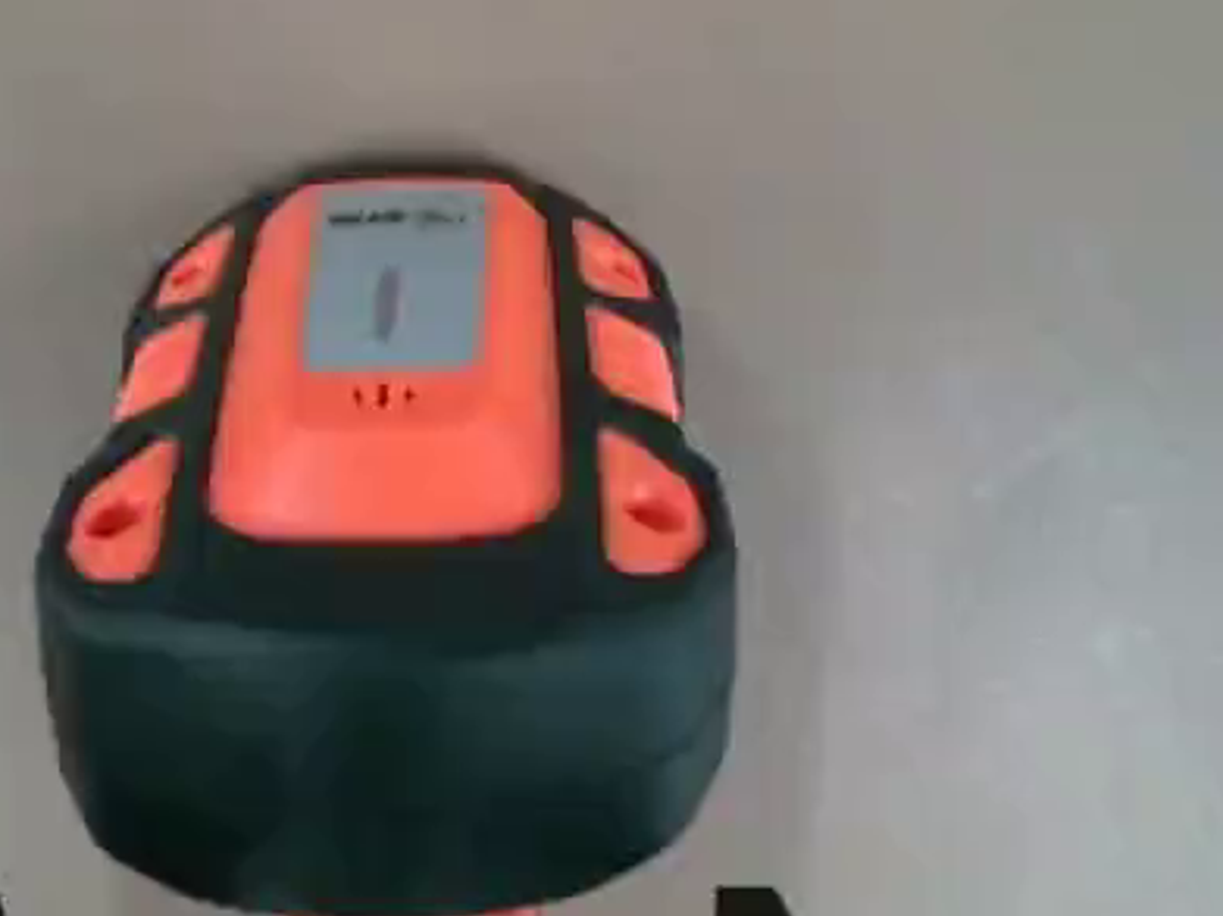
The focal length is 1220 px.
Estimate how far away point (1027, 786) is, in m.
0.20
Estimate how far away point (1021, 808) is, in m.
0.20
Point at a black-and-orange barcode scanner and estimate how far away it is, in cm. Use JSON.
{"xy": [383, 542], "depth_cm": 11.0}
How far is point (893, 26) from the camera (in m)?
0.17
